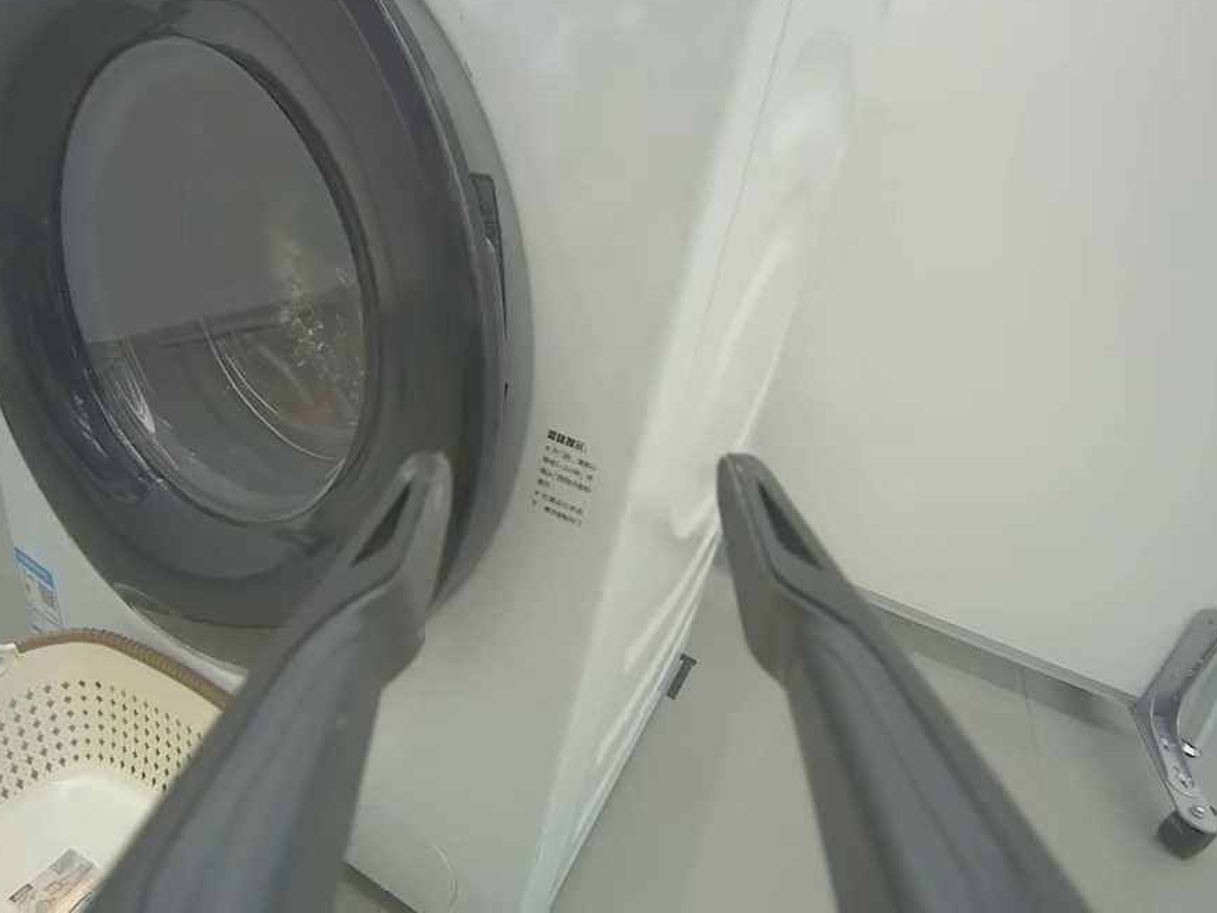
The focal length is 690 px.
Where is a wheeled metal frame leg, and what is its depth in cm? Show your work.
Location: (1191, 824)
Endpoints: (1170, 848), (1183, 633)
Size in the image = √((1183 - 1170)² + (848 - 633)²) = 215 px
Physical size ≈ 22.8 cm
Distance = focal length × physical size / size in the image = 690 × 22.8 / 215 = 73.2 cm
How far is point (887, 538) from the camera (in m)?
0.879
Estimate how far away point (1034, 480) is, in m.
0.777
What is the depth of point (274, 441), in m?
0.487
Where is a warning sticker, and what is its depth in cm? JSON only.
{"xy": [567, 470], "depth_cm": 31.5}
